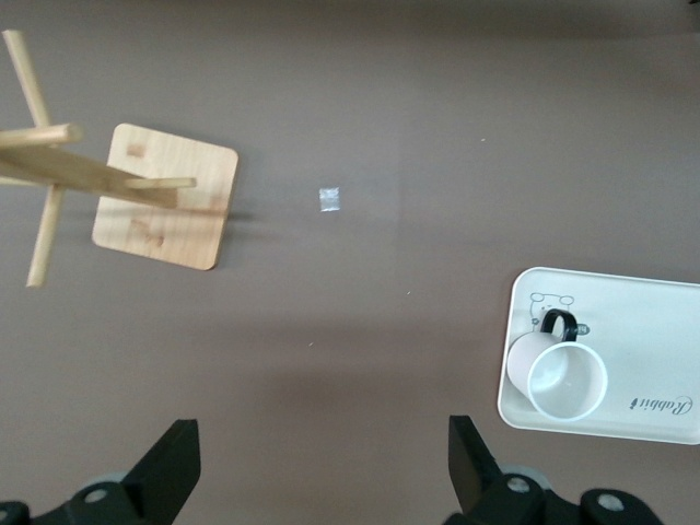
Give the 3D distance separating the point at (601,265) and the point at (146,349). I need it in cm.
Somewhere around 61.9 centimetres.

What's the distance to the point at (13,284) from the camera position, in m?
Maybe 0.552 metres.

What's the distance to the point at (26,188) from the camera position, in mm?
About 546 millimetres from the camera.

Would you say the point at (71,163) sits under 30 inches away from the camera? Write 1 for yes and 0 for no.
1

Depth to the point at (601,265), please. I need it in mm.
Looks like 567 millimetres.

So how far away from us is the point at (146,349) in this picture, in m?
The point at (146,349) sits about 0.560 metres away.

